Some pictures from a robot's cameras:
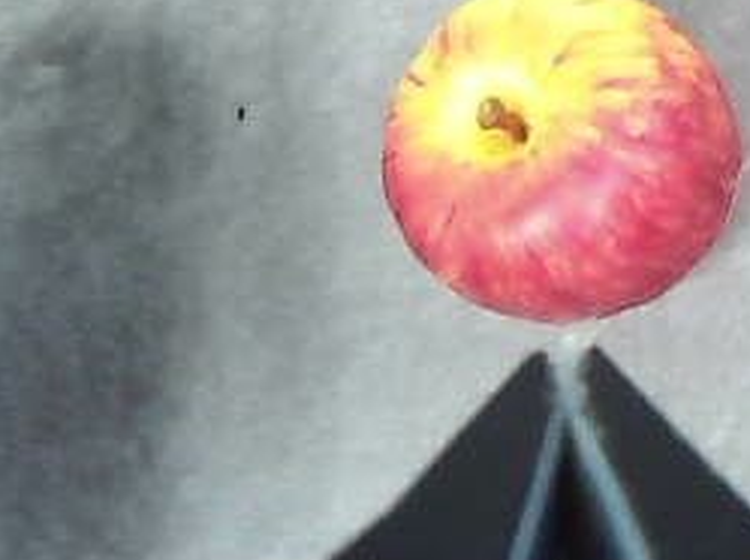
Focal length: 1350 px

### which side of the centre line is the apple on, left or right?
Right.

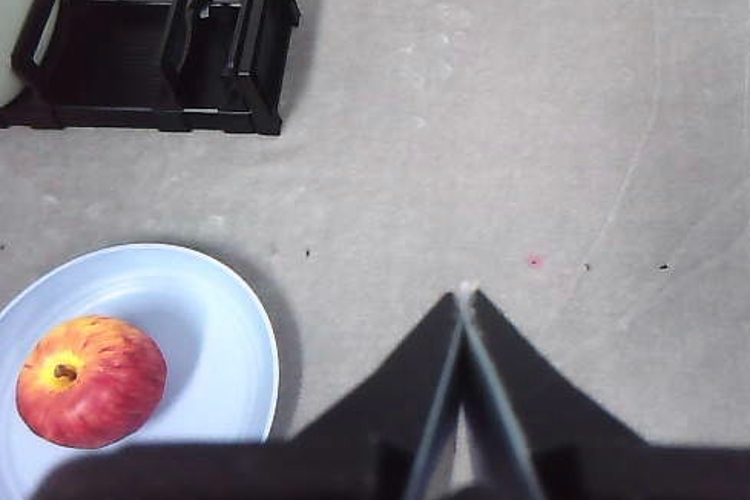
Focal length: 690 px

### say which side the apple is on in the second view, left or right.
Left.

